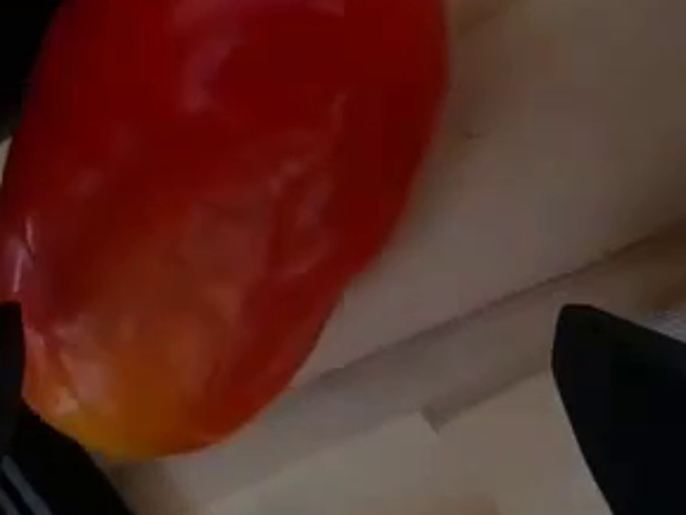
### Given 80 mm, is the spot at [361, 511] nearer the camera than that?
no

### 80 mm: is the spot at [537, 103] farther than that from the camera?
yes

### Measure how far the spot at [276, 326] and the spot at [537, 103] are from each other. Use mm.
Somewhere around 57 mm.

